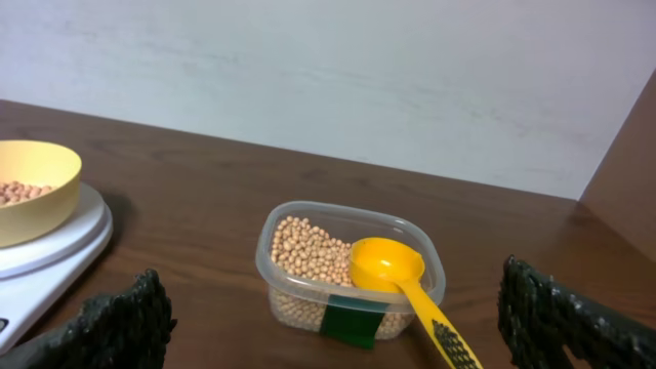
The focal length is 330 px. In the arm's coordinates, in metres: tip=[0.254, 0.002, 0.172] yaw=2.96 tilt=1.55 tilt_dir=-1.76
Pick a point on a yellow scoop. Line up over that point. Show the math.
Yellow scoop: at (387, 267)
Going straight down, the gripper lands: below the image
Error right in the image ≈ 0.076 m
Error up in the image ≈ 0.160 m
Image right, in the arm's axes = (cos(yaw), sin(yaw)) = (cos(2.96), sin(2.96)) = (-0.984, 0.181)
Image up, in the arm's axes = (-sin(yaw), cos(yaw)) = (-0.181, -0.984)
Move = error right * image right + error up * image up = 0.076 * (-0.984, 0.181) + 0.160 * (-0.181, -0.984) = (-0.104, -0.144) m
New position = tip + move = (0.254, 0.002) + (-0.104, -0.144) = (0.150, -0.142) m
Length of the move = sqrt((-0.104)^2 + (-0.144)^2) = 0.178 m
Lined up before moving (within 0.02 m)? 0.178 >= 0.02, so no
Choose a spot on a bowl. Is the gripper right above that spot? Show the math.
Bowl: at (39, 163)
Going straight down, the gripper lands: below the image
Error right in the image ≈ -0.263 m
Error up in the image ≈ 0.223 m
Image right, in the arm's axes = (cos(yaw), sin(yaw)) = (cos(2.96), sin(2.96)) = (-0.984, 0.181)
Image up, in the arm's axes = (-sin(yaw), cos(yaw)) = (-0.181, -0.984)
Move = error right * image right + error up * image up = -0.263 * (-0.984, 0.181) + 0.223 * (-0.181, -0.984) = (0.218, -0.267) m
New position = tip + move = (0.254, 0.002) + (0.218, -0.267) = (0.472, -0.265) m
Length of the move = sqrt(0.218^2 + (-0.267)^2) = 0.345 m
Lined up (within 0.02 m)? 0.345 >= 0.02, so no
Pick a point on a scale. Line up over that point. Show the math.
Scale: at (44, 262)
Going straight down, the gripper lands: below the image
Error right in the image ≈ -0.206 m
Error up in the image ≈ 0.142 m
Image right, in the arm's axes = (cos(yaw), sin(yaw)) = (cos(2.96), sin(2.96)) = (-0.984, 0.181)
Image up, in the arm's axes = (-sin(yaw), cos(yaw)) = (-0.181, -0.984)
Move = error right * image right + error up * image up = -0.206 * (-0.984, 0.181) + 0.142 * (-0.181, -0.984) = (0.177, -0.177) m
New position = tip + move = (0.254, 0.002) + (0.177, -0.177) = (0.431, -0.175) m
Length of the move = sqrt(0.177^2 + (-0.177)^2) = 0.250 m
Lined up before moving (within 0.02 m)? 0.250 >= 0.02, so no
